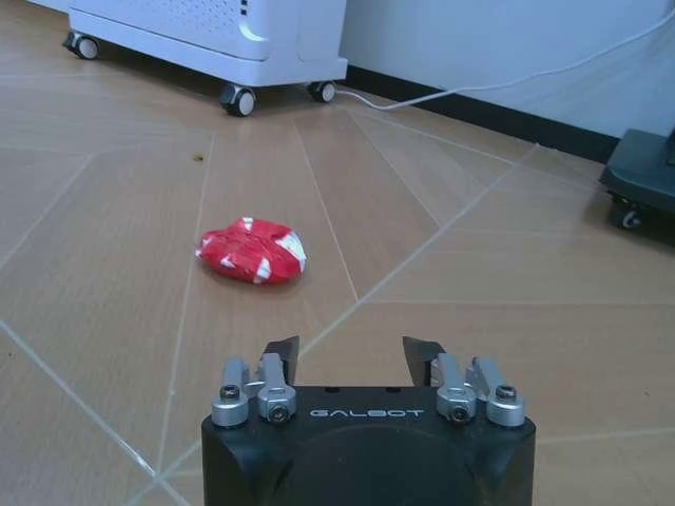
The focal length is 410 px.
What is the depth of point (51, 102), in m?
0.66
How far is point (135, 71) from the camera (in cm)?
93.4
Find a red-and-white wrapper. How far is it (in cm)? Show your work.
Location: (258, 252)
Edge pixels: (201, 236), (304, 263)
Size in the image = sqrt((304 - 201)**2 + (263 - 236)**2) = 106 px
True size ~ 9.1 cm
Distance from the camera = focal length * true size / size in the image = 410 * 9.1 / 106 = 35.2 cm
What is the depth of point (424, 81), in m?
1.07
